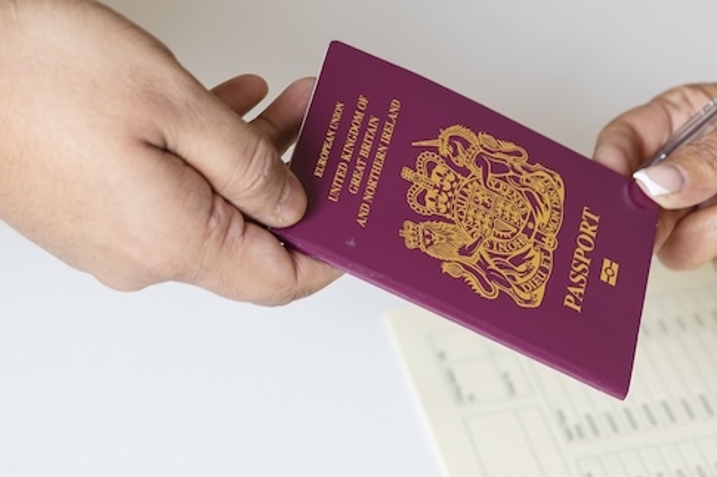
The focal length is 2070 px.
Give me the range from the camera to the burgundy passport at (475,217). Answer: 26.6 in
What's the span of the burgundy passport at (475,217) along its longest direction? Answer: 5.0 in
